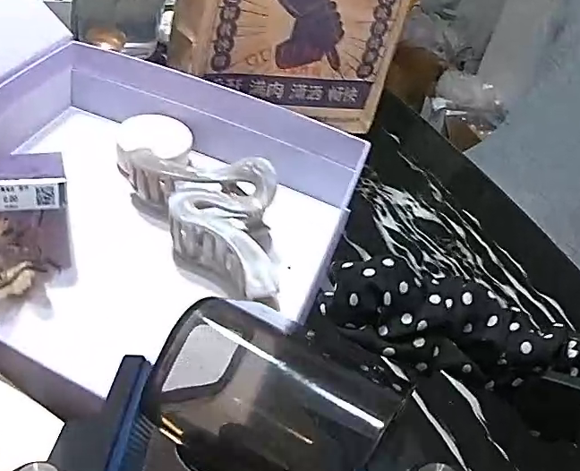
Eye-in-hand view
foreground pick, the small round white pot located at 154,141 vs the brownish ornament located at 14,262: brownish ornament
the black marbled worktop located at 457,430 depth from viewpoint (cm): 27
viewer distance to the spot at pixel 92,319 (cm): 26
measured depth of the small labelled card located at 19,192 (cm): 24
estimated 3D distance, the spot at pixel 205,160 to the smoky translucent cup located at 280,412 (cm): 30
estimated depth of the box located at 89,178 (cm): 33
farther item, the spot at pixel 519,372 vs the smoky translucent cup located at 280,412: spot at pixel 519,372
